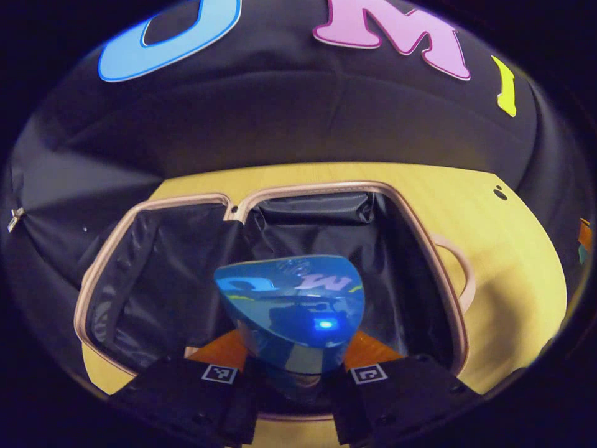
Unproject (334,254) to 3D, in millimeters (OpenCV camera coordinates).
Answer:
(52, 49, 277)

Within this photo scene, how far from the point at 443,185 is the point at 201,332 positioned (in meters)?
0.589

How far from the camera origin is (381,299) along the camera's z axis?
0.212 metres

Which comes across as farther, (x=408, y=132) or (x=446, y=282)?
(x=408, y=132)

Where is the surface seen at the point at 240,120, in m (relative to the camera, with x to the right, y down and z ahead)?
(-0.112, -0.230, 0.328)

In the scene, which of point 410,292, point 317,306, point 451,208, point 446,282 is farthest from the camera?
point 451,208

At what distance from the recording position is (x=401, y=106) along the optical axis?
30.0cm

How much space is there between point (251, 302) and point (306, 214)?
23.8 centimetres

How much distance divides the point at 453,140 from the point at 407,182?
21.1 centimetres

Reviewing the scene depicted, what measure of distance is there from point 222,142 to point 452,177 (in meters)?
0.618

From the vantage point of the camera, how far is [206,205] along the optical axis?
0.977 feet

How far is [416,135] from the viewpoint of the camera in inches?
14.37

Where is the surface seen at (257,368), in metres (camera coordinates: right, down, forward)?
(-0.020, 0.082, 0.074)

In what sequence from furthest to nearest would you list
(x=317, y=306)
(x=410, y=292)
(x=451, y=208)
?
(x=451, y=208) → (x=410, y=292) → (x=317, y=306)

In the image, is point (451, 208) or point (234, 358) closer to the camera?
point (234, 358)

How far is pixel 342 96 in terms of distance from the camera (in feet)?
0.958

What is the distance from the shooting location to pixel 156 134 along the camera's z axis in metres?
0.310

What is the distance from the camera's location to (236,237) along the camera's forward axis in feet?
0.749

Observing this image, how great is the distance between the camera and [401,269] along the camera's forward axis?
0.735 ft

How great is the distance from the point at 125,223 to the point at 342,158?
0.497 meters

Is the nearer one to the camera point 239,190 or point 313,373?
point 313,373

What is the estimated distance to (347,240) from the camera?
29.0 cm

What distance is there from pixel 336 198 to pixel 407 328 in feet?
0.741
